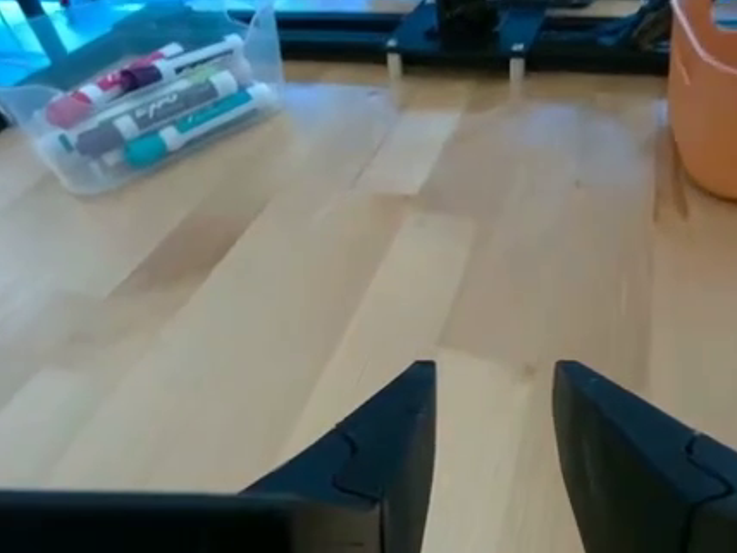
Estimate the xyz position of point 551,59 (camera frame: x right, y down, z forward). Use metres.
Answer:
(0.151, -0.179, 0.449)

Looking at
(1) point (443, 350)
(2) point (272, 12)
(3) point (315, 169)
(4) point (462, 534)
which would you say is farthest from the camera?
(2) point (272, 12)

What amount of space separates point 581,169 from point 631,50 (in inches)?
6.06

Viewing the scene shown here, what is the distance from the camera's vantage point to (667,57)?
0.416 m

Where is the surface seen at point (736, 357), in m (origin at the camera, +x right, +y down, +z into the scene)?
(0.161, 0.035, 0.226)

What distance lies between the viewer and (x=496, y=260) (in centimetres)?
29.7

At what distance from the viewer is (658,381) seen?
0.735ft

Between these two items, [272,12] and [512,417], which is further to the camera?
[272,12]

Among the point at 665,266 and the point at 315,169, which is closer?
the point at 665,266

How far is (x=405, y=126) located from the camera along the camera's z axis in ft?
1.386

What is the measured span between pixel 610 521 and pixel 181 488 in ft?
0.642

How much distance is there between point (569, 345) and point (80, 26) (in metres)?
0.524

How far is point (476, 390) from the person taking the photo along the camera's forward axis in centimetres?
23.7

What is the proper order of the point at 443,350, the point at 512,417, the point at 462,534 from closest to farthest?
the point at 462,534, the point at 512,417, the point at 443,350

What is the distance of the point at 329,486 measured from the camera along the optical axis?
0.060 meters

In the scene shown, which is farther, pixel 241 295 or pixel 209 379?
pixel 241 295

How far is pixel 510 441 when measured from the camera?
8.54 inches

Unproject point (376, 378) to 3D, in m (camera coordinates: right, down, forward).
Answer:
(0.004, 0.046, 0.252)

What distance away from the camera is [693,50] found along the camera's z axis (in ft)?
0.920

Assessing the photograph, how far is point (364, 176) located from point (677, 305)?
0.697 ft

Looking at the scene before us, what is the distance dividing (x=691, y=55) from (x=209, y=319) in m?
0.294

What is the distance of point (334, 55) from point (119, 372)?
36.4cm

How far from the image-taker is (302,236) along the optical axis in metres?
0.340
